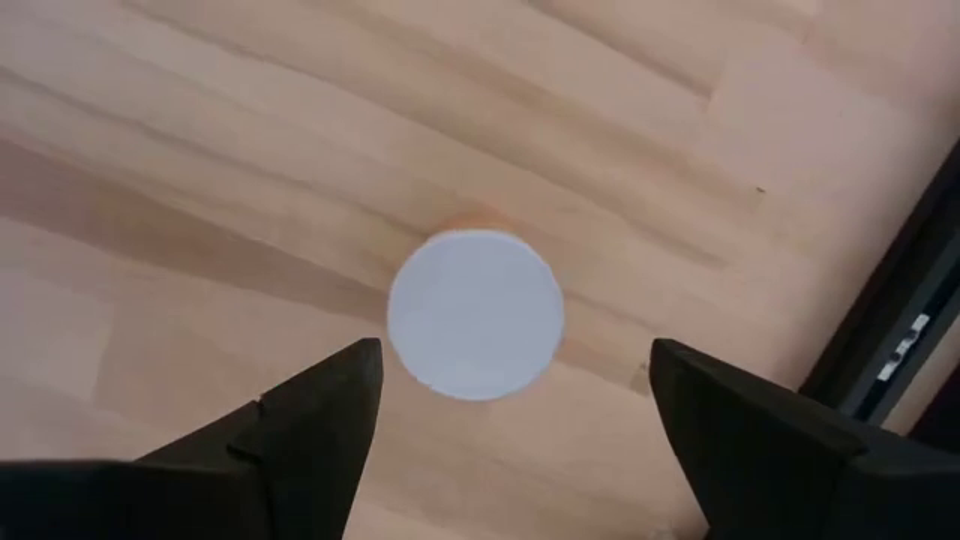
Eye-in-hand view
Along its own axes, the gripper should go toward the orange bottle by 1 centimetre to the left and 0 centimetres up.
